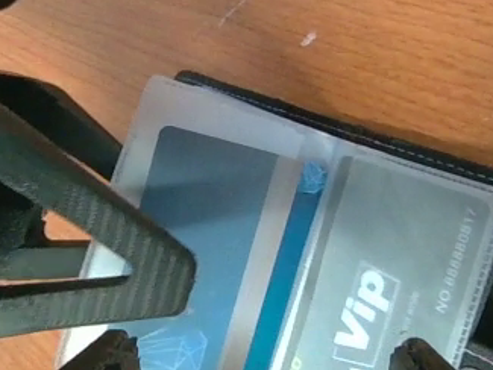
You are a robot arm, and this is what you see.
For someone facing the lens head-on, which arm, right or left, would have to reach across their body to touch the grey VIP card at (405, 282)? Right
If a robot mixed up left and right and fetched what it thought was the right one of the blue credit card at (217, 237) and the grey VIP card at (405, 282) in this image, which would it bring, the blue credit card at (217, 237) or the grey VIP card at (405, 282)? The blue credit card
